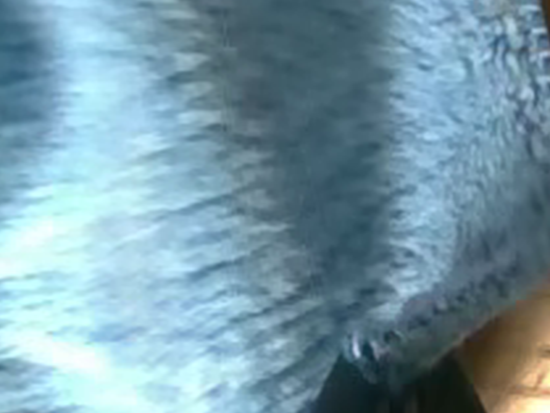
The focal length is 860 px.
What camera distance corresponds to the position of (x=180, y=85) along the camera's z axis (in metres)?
0.123

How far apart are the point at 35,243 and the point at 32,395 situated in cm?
2.8

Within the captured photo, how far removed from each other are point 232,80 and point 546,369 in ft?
0.190

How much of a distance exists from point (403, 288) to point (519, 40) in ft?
0.121

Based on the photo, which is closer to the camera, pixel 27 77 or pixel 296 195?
pixel 296 195

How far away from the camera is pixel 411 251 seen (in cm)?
11.6

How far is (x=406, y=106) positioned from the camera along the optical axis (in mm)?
112

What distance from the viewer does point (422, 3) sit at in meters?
0.107

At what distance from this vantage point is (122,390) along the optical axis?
0.490ft

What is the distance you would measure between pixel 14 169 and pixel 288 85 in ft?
0.182

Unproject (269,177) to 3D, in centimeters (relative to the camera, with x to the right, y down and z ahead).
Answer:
(0.0, -0.4, 12.2)

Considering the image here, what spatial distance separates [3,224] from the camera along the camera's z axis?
0.506 feet

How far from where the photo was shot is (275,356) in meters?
0.127

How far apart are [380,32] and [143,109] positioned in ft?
0.124

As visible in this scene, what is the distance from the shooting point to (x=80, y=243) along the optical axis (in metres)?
0.146

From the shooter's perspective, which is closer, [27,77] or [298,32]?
[298,32]

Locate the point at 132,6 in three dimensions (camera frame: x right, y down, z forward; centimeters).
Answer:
(-2.0, -2.9, 12.2)

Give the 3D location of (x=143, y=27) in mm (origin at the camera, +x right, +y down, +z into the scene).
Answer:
(-18, -26, 123)

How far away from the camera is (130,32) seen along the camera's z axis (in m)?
0.124

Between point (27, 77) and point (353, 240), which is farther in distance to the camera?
point (27, 77)

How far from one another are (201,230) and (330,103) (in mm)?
28
